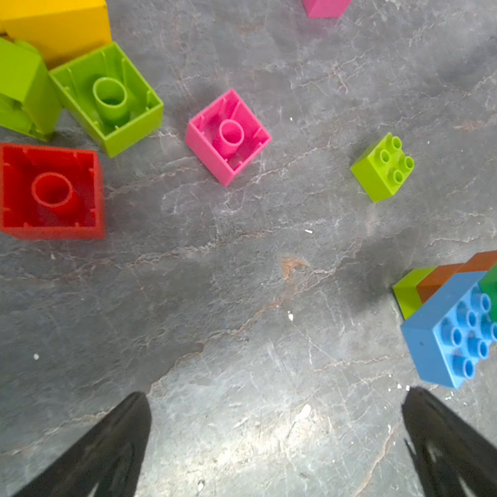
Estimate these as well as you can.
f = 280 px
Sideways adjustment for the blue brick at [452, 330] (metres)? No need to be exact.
Roughly 0.09 metres to the right for the blue brick at [452, 330].
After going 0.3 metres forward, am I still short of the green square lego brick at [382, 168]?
No
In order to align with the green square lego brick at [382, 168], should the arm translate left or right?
Should be right.
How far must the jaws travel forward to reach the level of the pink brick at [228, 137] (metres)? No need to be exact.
Around 0.10 metres forward.
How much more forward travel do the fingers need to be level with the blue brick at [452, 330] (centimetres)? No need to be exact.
4 centimetres along the approach axis.
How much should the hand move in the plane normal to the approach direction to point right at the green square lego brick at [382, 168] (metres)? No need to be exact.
To center the green square lego brick at [382, 168] on the tool axis, the gripper moves 0.07 metres to the right and 0.05 metres up.
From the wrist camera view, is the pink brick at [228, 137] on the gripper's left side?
Yes
